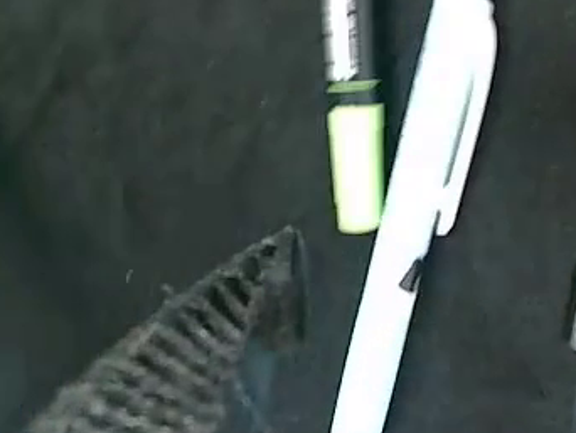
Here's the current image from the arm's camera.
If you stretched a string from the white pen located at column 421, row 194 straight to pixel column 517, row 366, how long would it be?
About 45 mm, straight-line.
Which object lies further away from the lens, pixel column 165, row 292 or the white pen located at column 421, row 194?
That would be pixel column 165, row 292.
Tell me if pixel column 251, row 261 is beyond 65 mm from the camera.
yes
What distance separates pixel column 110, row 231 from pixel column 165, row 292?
Around 18 mm, point to point.
